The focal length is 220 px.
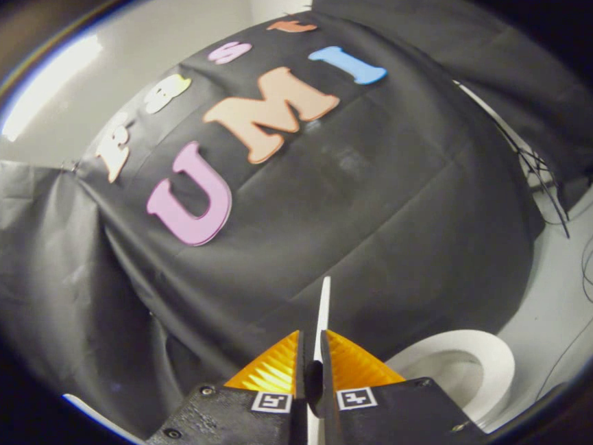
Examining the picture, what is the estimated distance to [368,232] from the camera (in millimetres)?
525

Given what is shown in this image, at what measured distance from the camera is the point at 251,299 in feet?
1.932

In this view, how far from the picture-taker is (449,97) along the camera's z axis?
0.474 metres

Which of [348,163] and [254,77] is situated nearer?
[348,163]

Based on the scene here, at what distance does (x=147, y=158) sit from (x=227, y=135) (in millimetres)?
428

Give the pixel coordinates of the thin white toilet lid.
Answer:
[322, 306]

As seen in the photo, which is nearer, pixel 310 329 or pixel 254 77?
pixel 310 329

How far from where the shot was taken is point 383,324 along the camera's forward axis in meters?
0.499

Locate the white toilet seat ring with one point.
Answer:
(491, 361)

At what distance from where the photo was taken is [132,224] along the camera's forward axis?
2.453 feet

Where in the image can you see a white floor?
[557,302]

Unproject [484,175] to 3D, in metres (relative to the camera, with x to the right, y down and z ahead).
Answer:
(0.532, -0.168, 0.446)

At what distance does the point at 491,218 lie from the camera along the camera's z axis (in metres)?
0.438

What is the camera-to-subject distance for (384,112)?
52.9cm

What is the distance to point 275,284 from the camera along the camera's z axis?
0.574m

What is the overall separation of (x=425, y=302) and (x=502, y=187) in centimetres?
46.1

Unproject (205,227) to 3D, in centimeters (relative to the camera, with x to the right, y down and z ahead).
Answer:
(-28.2, 1.4, 64.2)

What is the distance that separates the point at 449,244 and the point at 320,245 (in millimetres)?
344

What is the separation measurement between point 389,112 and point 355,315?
2.167 ft
